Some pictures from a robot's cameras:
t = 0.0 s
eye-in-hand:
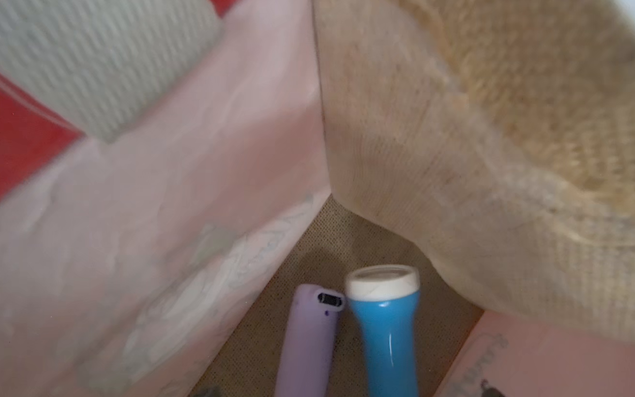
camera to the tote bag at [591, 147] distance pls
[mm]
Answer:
59 millimetres.
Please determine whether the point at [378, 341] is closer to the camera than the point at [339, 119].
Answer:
No.
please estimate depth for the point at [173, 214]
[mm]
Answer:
126 millimetres.
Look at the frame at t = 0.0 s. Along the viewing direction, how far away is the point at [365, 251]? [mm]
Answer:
258 millimetres.
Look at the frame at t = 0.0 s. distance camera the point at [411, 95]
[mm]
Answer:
93 millimetres.
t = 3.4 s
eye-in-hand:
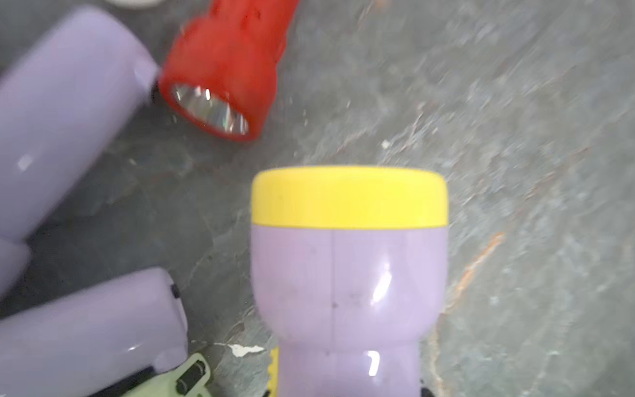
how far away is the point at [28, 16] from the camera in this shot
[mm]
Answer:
166 millimetres.
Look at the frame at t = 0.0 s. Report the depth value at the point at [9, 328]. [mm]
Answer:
101 millimetres.
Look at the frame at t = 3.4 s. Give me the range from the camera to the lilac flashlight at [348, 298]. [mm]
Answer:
64 millimetres.
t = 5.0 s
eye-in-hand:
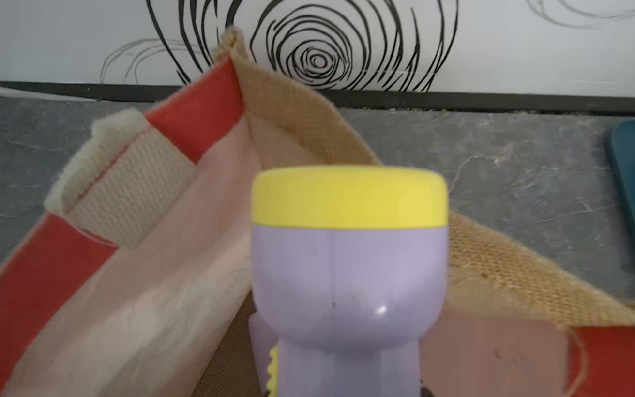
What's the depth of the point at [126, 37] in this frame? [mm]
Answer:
370 millimetres.
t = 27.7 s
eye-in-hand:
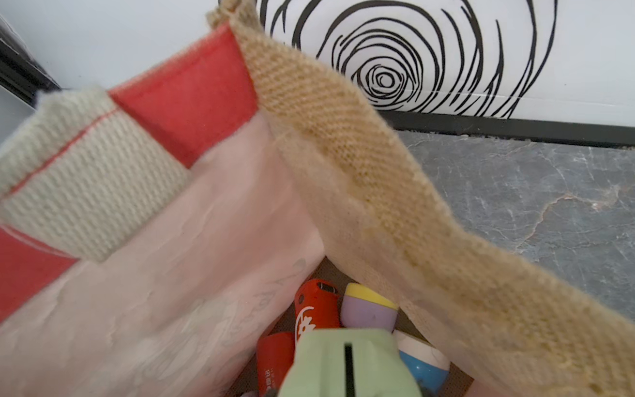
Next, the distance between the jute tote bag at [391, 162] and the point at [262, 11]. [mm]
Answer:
295 millimetres.
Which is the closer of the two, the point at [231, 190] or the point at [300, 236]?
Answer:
The point at [231, 190].
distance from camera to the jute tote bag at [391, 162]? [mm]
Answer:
75 millimetres.
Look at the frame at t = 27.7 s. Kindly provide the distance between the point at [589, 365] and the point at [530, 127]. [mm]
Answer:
344 millimetres.
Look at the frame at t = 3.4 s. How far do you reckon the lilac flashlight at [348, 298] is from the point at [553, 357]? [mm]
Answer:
227 millimetres.
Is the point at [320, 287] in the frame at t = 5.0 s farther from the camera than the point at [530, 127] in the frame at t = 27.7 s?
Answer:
No.
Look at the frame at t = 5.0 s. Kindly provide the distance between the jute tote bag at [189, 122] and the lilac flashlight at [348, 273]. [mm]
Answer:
90 millimetres.
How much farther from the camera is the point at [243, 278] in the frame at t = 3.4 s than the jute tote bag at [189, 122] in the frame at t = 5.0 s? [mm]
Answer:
44 millimetres.
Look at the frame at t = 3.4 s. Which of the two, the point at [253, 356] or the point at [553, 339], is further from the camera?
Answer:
The point at [553, 339].
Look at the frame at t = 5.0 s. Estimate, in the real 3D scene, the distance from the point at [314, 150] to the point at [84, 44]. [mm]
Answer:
371 millimetres.
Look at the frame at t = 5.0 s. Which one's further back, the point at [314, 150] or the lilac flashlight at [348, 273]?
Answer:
The point at [314, 150].
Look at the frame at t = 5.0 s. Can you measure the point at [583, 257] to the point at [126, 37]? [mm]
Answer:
544 millimetres.
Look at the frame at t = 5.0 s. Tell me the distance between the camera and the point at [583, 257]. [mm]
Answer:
333 millimetres.
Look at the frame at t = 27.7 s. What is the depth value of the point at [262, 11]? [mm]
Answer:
318 millimetres.
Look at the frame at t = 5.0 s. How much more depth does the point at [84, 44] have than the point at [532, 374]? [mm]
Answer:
246 millimetres.
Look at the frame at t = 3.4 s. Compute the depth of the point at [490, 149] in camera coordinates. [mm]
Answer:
216 millimetres.
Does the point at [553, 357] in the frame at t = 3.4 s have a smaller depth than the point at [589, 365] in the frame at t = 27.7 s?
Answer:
No.
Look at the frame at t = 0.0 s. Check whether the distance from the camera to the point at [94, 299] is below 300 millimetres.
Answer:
Yes.
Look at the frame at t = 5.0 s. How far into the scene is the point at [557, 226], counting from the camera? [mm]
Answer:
344 millimetres.
